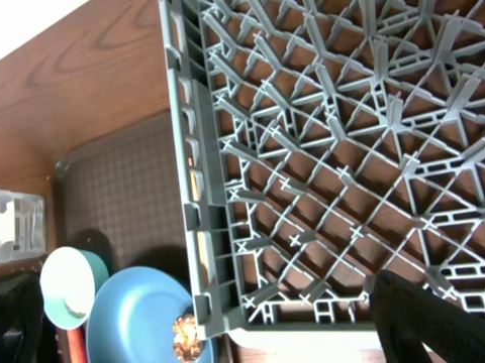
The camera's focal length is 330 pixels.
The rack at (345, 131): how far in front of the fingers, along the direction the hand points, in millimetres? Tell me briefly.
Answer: 283 mm or so.
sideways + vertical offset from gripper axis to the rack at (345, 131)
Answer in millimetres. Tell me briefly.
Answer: Move the gripper 149 mm right and 31 mm down.
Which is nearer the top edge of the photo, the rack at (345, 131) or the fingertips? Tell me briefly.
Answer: The rack at (345, 131) is closer to the top edge than the fingertips.
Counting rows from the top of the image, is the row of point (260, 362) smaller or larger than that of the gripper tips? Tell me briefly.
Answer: The row number is larger for point (260, 362).
